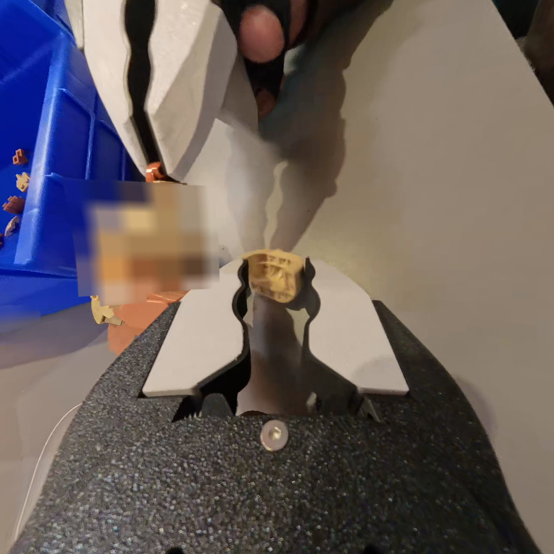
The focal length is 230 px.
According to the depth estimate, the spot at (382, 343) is 7.5 cm from the camera.
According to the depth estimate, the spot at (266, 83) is 13.8 cm from the camera.
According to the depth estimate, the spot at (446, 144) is 14.5 cm from the camera.
